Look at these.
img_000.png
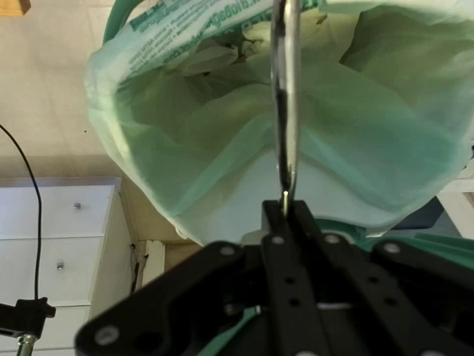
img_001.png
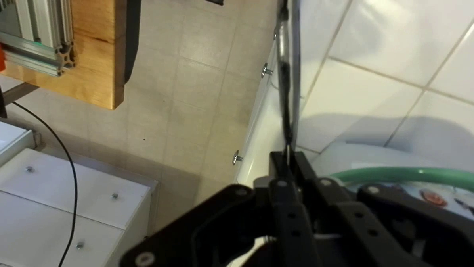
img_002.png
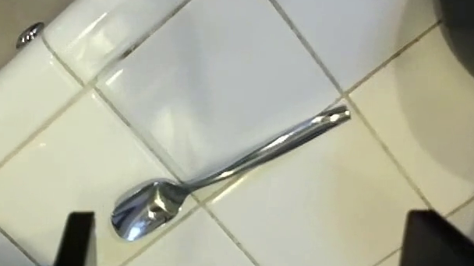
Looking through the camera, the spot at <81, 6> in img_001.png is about 337 mm away.
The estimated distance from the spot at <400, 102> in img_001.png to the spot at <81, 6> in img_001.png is 368 mm.
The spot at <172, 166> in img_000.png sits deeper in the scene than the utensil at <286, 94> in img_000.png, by 141 mm.
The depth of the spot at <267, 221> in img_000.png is 153 mm.
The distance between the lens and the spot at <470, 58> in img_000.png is 243 mm.
